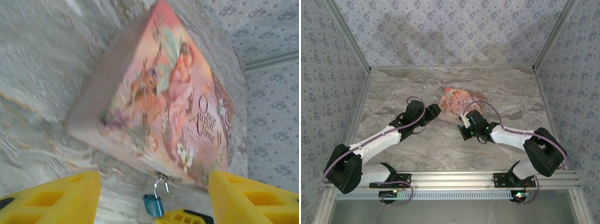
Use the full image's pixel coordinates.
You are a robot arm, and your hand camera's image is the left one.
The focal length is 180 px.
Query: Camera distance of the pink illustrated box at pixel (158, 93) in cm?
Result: 19.1 cm.
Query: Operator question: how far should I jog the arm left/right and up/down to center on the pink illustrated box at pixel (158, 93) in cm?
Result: 0.5 cm to the right / 0.7 cm up.
